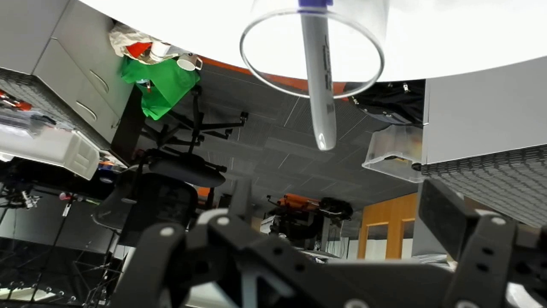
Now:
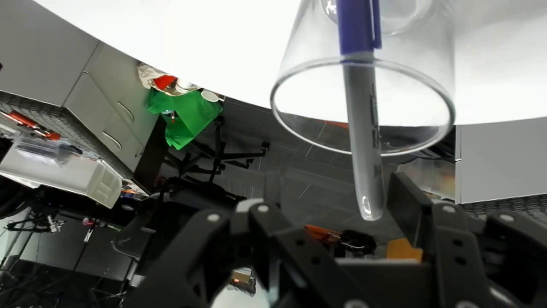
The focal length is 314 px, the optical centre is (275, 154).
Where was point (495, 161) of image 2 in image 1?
[458, 124]
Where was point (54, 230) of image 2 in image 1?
[29, 205]
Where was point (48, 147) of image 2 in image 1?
[18, 118]
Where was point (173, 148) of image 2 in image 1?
[150, 119]
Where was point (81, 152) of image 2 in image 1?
[54, 123]
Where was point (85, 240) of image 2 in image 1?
[64, 215]
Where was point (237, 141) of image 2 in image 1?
[215, 111]
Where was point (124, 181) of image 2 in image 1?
[101, 153]
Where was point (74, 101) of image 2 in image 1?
[43, 68]
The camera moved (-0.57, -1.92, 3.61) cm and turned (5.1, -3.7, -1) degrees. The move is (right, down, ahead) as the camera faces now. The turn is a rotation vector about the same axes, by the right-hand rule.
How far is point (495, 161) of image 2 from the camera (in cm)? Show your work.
In image 1: (458, 124)
Lens distortion: small
With the camera's turn undone = (458, 124) rotated by (-5.1, 3.7, 1) degrees = (486, 155)
Shift in x = 486 - 495 = -9 px, too small to triangulate
Estimated depth ~ 93.3 cm
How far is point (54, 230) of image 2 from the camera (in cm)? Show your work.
In image 1: (29, 205)
Lens distortion: small
With the camera's turn undone = (29, 205) rotated by (-5.1, 3.7, 1) degrees = (55, 227)
Shift in y = 227 - 230 = -3 px, too small to triangulate
Estimated depth ~ 347.2 cm
